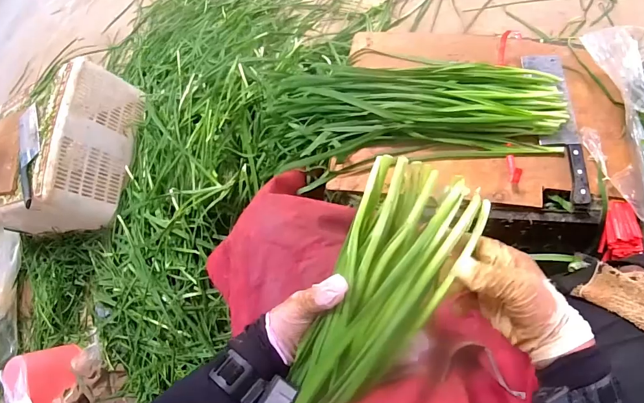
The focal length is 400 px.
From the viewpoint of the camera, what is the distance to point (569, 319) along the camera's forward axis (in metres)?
0.286

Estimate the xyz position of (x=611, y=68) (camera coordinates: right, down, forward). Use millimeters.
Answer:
(404, -215, 449)

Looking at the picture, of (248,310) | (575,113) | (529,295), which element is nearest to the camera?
(529,295)

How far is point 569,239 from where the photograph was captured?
69.5cm

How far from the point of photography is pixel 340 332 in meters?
0.313

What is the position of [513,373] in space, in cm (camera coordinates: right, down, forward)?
(20.6, 18.9, 37.2)

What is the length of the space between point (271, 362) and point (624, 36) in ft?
2.091

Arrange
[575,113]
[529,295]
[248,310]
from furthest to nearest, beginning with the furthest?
1. [575,113]
2. [248,310]
3. [529,295]

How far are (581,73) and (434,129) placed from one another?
0.283 m

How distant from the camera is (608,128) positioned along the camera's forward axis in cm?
52.3

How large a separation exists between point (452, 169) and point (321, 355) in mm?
384

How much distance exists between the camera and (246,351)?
0.352m

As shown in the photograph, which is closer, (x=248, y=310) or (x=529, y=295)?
(x=529, y=295)

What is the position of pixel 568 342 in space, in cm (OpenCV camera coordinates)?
(20.8, 11.9, 27.8)

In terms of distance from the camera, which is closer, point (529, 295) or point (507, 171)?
point (529, 295)

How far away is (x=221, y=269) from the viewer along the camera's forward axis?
1.686 feet

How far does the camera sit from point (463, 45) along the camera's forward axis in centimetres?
63.5

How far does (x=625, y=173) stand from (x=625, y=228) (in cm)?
8.9

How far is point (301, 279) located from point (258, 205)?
107 mm

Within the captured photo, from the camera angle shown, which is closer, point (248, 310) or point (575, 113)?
point (248, 310)

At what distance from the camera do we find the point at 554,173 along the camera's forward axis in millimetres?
526

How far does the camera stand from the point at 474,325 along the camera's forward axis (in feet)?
1.446

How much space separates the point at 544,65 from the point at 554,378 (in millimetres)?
508
